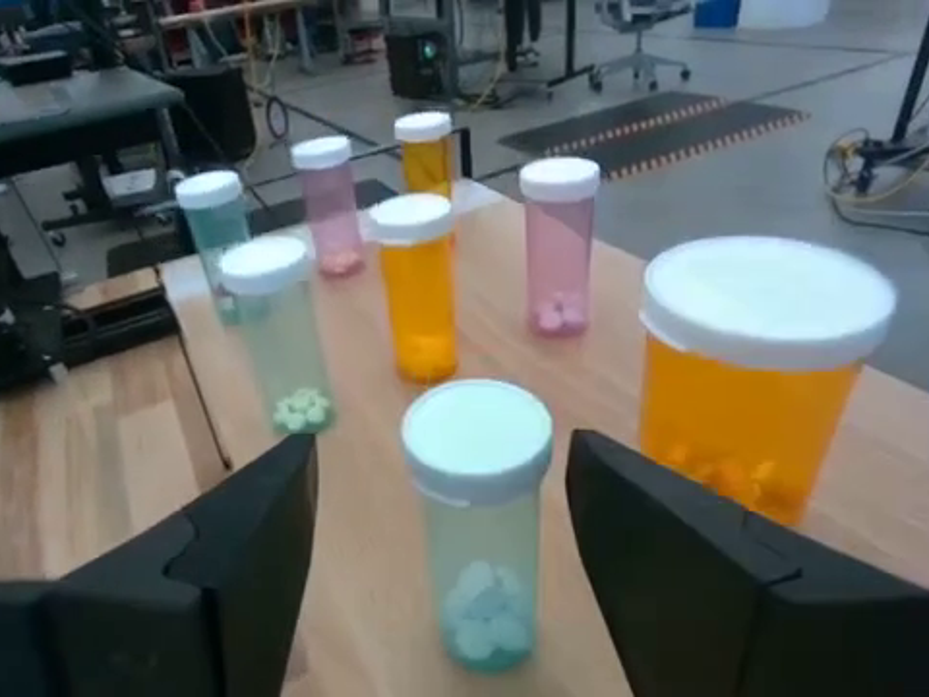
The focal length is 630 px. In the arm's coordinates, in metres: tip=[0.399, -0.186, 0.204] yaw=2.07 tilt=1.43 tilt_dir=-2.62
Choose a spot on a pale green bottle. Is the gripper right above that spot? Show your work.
Pale green bottle: pixel (479, 521)
Spot straight below the gripper: (446, 456)
Offset right in the image ≈ 0.004 m
Offset up in the image ≈ -0.010 m
Image right, in the arm's axes = (cos(yaw), sin(yaw)) = (cos(2.07), sin(2.07)) = (-0.479, 0.878)
Image up, in the arm's axes = (-sin(yaw), cos(yaw)) = (-0.878, -0.479)
Move = offset right · image right + offset up · image up = 0.004 · (-0.479, 0.878) + (-0.010) · (-0.878, -0.479) = (0.007, 0.008) m
Target = tip + move = (0.399, -0.186) + (0.007, 0.008) = (0.406, -0.178) m
Length of the move = √(0.007² + 0.008²) = 0.011 m
Lined up (within 0.02 m)? 0.011 < 0.02, so yes
